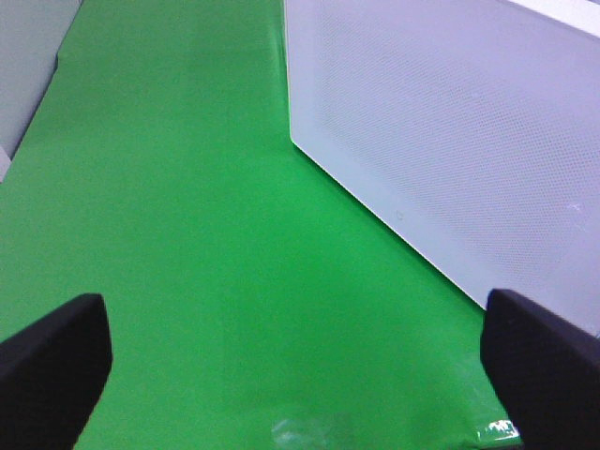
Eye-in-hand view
Relative to the camera, the white perforated panel at 451,140 sits at a depth of 13.5 inches.
Relative to the camera, pixel 124,430 sits at a depth of 13.9 inches.
Relative to the camera, pixel 572,155 sits at a depth of 10.6 inches.
